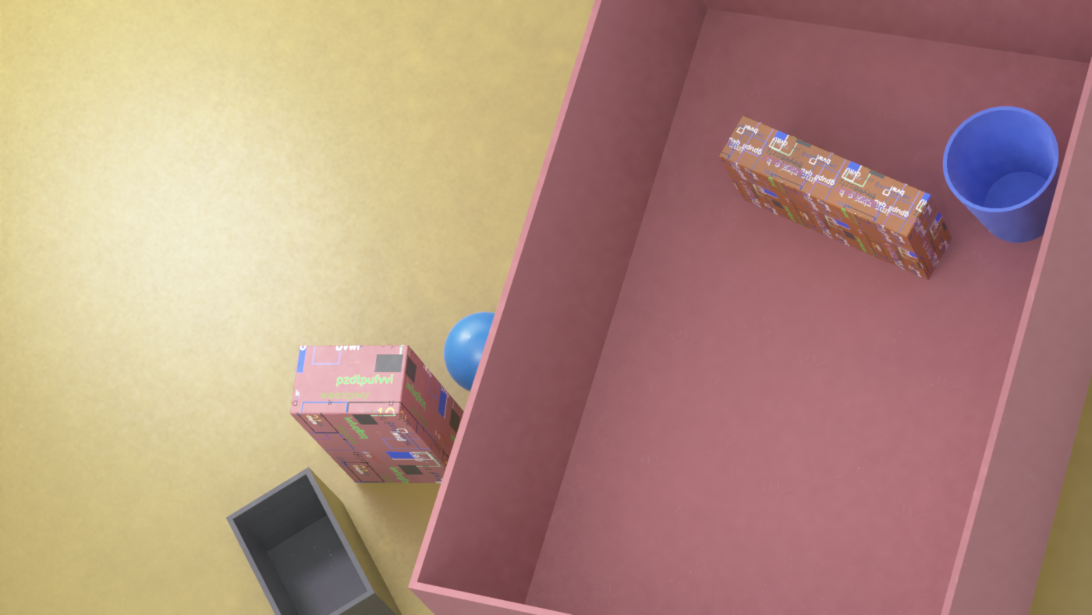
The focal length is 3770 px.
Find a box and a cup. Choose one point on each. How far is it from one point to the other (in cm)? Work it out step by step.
Box: pixel (836, 197), depth ≈ 294.1 cm
Cup: pixel (1005, 171), depth ≈ 299.3 cm
Offset across the image ≈ 14.0 cm
Depth offset = 299.3 - 294.1 = 5.2 cm
Distance = √(offset across the image² + depth offset²) = √(14.0² + 5.2²) = 14.9 cm
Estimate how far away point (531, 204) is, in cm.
286.5
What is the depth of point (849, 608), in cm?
289.7
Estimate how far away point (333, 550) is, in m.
3.043
